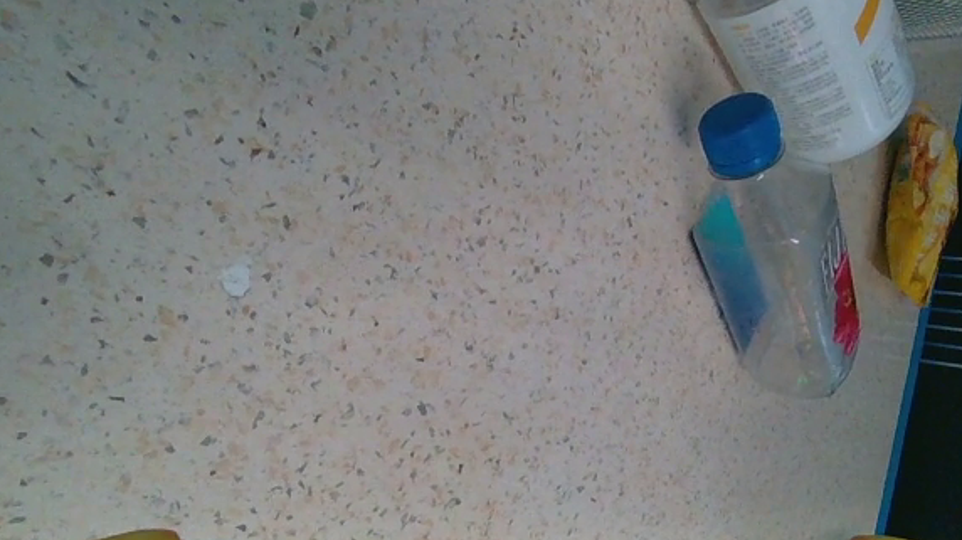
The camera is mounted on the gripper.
In this photo, of the bottle @ (x=767, y=236) and the yellow-orange snack bag, the more distant one is the yellow-orange snack bag.
A straight line from the yellow-orange snack bag @ (x=922, y=211) to the bottle @ (x=767, y=236) would be 292 mm long.
To grasp the bottle @ (x=767, y=236), the gripper must open about 61 mm.
